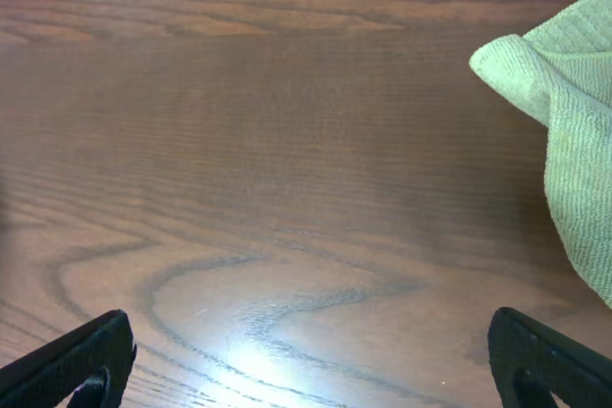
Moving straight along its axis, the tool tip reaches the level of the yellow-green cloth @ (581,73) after 0.16 metres.
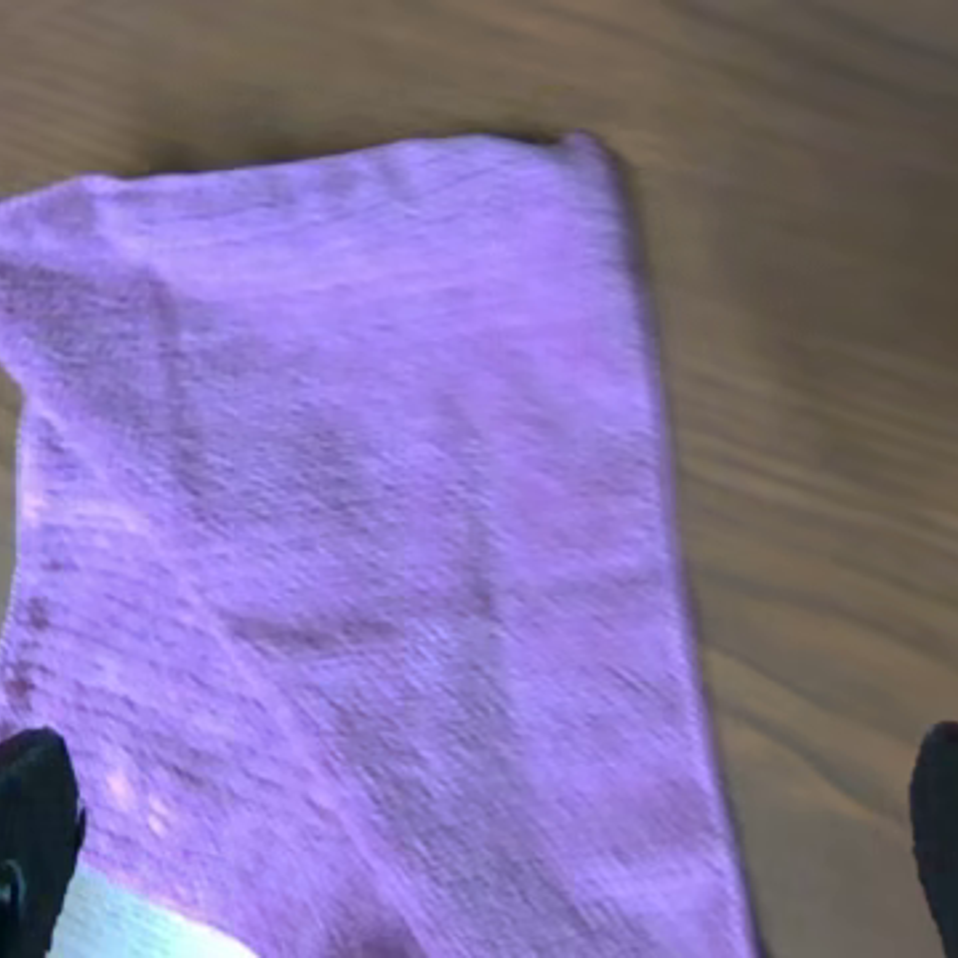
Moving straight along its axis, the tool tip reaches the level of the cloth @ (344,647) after 0.15 metres.
